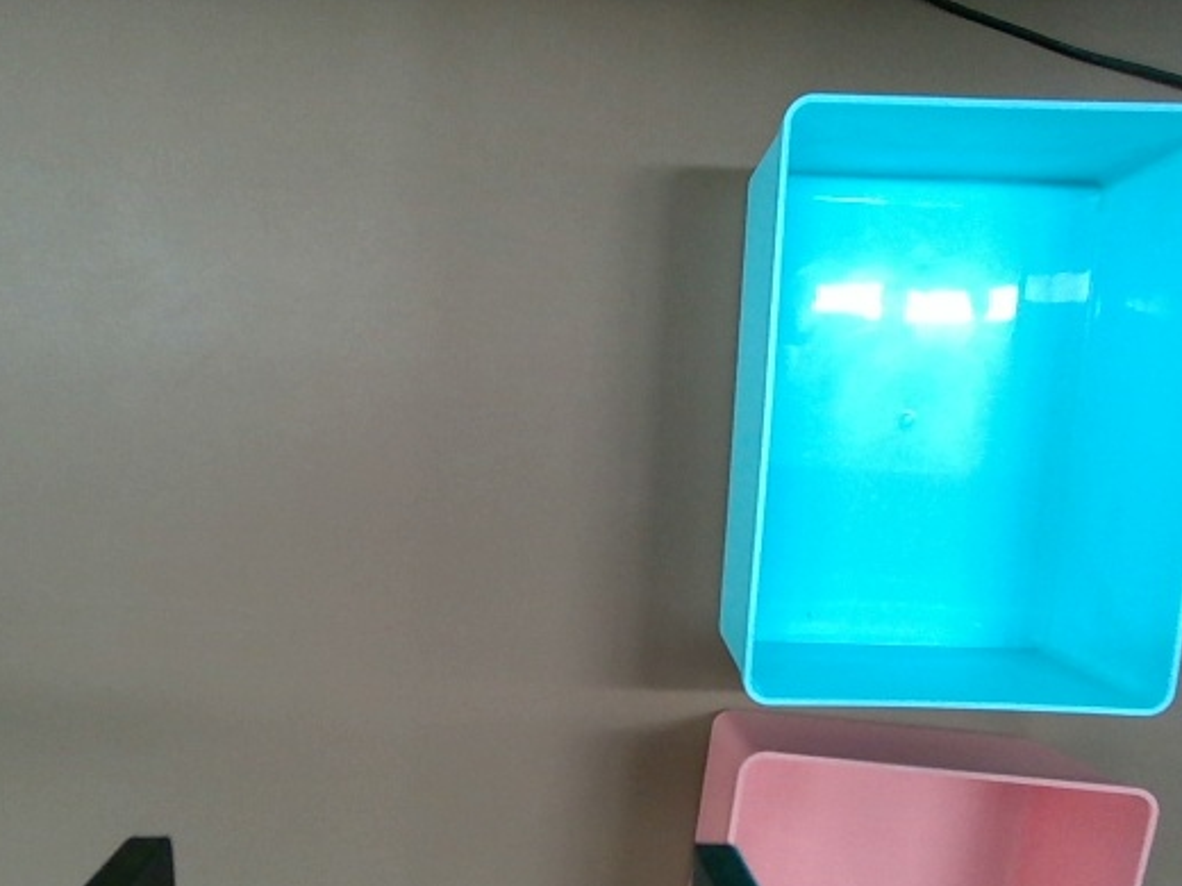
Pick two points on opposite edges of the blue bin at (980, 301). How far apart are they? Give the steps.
Real size ≈ 31.4 cm
Opposite edges: (963, 704), (982, 100)
Size in the image = √((982 − 963)² + (704 − 100)²) = 604 px
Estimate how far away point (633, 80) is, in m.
0.53
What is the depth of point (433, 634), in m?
0.58
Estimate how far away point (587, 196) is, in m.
0.54
